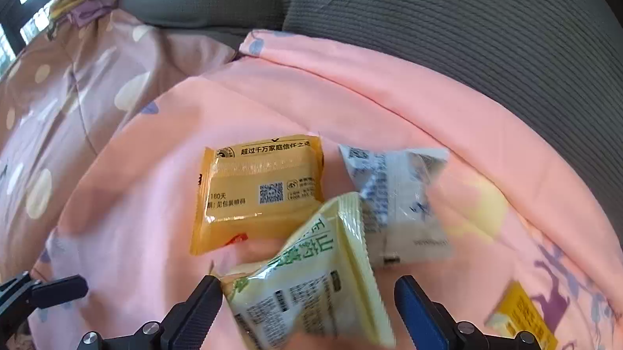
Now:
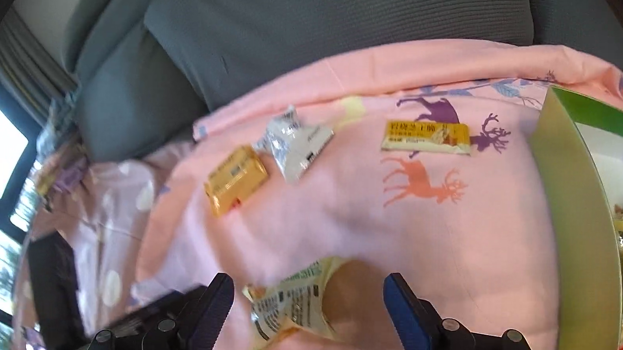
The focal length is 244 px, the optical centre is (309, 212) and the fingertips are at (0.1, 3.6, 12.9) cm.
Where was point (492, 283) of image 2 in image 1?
out of view
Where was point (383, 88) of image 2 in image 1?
[531, 214]
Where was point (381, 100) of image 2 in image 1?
[523, 233]
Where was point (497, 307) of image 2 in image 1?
out of view
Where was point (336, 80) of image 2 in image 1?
[498, 153]
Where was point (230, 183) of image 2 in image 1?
[247, 213]
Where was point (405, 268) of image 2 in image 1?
out of view
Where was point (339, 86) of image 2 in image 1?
[497, 165]
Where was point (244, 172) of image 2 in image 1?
[283, 209]
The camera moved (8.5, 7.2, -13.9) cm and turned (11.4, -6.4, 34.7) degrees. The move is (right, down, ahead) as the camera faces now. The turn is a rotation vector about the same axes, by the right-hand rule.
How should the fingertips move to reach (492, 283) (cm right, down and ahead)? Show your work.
In image 1: out of view, so can't triangulate
Depth by eye ≈ 13.3 cm
Right of the camera ≈ 13.1 cm
Down from the camera ≈ 5.2 cm
From the fingertips = (right, down, depth) - fingertips = (13.1, 5.2, 13.3) - (0.1, 3.6, 12.9) = (13.0, 1.6, 0.4) cm
Between the fingers? no
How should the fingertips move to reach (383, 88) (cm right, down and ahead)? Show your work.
In image 1: (531, 214)
Lens distortion: too large to triangulate
Depth by eye ≈ 26.8 cm
Right of the camera ≈ 9.3 cm
Down from the camera ≈ -15.5 cm
From the fingertips = (right, down, depth) - fingertips = (9.3, -15.5, 26.8) - (0.1, 3.6, 12.9) = (9.2, -19.1, 13.9) cm
Between the fingers? no
